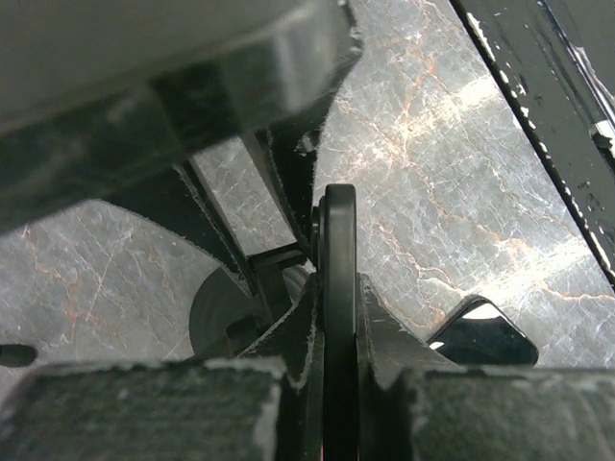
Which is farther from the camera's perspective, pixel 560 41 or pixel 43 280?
pixel 43 280

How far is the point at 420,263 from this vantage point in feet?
1.091

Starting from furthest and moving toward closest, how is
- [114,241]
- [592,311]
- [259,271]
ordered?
[114,241] > [592,311] > [259,271]

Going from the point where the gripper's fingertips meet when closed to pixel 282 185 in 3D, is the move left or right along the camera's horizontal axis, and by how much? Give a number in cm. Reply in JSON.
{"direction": "left", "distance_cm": 2.2}

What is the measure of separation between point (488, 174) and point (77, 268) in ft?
1.152

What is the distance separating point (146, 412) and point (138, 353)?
360 mm

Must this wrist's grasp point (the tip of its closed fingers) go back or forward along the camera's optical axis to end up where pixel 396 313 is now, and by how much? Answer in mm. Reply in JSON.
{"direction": "forward", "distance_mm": 185}

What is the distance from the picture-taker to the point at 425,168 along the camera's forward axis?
13.18 inches

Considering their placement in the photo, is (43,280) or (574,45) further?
(43,280)

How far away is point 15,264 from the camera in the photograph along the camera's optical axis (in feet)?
1.231

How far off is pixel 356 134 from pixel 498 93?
0.122 metres

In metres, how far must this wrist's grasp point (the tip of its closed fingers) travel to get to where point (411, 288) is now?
0.200

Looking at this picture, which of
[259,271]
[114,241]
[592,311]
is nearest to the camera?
[259,271]

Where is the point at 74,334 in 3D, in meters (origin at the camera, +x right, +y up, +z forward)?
(-0.193, -0.087, 0.367)

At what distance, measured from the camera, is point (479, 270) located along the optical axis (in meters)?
0.326

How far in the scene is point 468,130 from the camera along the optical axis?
0.331m

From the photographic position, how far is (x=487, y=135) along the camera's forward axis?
32.9 centimetres

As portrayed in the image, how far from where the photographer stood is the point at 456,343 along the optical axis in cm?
31.9

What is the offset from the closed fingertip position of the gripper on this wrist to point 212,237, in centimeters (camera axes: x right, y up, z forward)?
(-4.4, 1.7, -1.3)

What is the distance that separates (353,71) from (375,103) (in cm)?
3.3

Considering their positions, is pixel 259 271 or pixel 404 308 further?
pixel 404 308

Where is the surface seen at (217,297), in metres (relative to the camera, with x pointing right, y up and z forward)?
(-0.071, -0.053, 0.342)

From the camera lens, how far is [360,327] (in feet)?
0.309

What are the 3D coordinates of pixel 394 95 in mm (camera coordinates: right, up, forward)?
(73, 112, 340)

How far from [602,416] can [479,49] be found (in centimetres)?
36.6

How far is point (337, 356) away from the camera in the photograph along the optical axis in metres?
0.091
